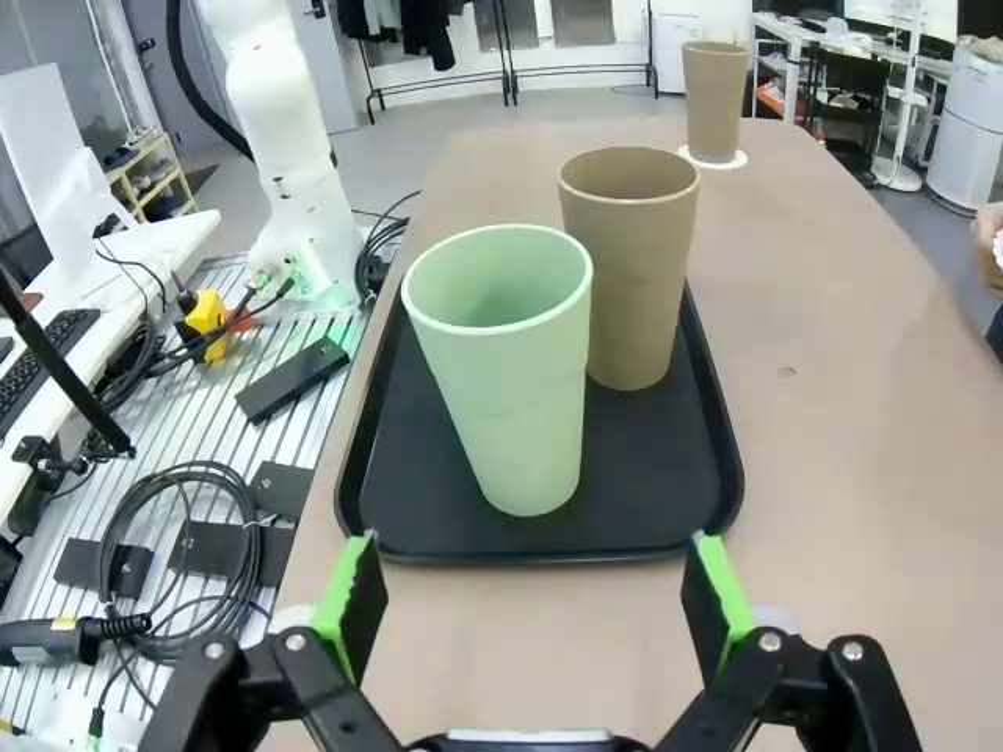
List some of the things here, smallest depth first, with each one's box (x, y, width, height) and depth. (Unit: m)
- brown cup: [559, 146, 140, 244], 0.287 m
- light green cup: [401, 226, 191, 291], 0.308 m
- black tray: [334, 288, 410, 278], 0.356 m
- brown cup: [683, 41, 66, 122], 0.571 m
- black keyboard: [0, 309, 100, 131], 0.667 m
- black office chair: [804, 44, 86, 142], 2.196 m
- black jacket: [401, 0, 55, 72], 3.170 m
- metal clothes rack: [508, 0, 152, 99], 3.534 m
- metal clothes rack: [357, 0, 160, 124], 3.599 m

